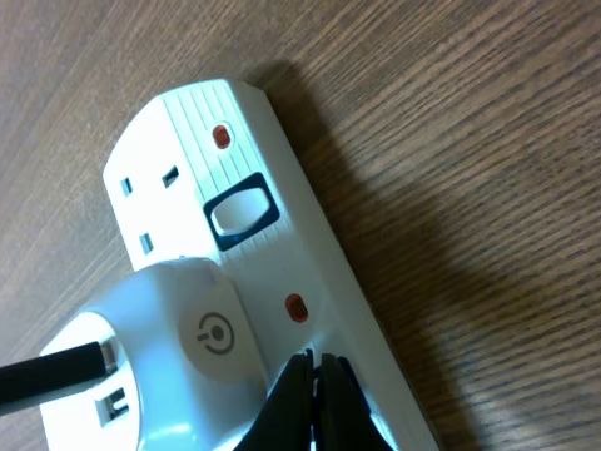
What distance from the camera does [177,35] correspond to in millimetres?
161

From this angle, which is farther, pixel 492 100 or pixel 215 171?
pixel 215 171

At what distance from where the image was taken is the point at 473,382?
98 mm

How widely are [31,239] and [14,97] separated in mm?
92

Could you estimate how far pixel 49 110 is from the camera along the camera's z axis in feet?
0.764

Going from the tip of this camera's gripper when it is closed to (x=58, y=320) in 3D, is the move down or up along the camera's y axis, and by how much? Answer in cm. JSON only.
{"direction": "down", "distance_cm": 2.0}

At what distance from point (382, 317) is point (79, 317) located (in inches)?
2.99

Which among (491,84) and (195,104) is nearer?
(491,84)

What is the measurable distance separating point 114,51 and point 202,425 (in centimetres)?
17.5

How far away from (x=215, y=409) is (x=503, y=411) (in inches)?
2.62

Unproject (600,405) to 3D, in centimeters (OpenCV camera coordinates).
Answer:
(6.3, 3.8, 8.2)

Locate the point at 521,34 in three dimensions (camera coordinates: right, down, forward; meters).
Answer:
(0.049, -0.043, 0.088)

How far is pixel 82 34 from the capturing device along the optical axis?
0.679ft

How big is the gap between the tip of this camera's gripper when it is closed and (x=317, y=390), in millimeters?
10

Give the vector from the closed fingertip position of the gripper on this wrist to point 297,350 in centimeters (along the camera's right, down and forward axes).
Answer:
(-0.4, -0.3, 0.8)

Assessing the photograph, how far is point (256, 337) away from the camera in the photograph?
0.106m

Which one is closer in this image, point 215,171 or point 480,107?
point 480,107

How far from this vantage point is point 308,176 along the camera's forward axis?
0.125m

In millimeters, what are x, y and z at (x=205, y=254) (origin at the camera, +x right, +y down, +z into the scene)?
(-27, 8, 118)

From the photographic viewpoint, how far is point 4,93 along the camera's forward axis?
0.273 metres

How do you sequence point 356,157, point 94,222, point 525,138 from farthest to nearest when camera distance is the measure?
point 94,222 → point 356,157 → point 525,138

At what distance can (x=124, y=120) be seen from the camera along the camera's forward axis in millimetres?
186

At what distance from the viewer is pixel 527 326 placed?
0.090 meters

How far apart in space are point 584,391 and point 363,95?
8.8cm

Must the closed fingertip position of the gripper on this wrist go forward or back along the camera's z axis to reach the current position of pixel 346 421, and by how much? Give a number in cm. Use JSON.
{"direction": "back", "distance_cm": 3.3}

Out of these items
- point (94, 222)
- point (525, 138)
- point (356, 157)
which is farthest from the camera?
point (94, 222)
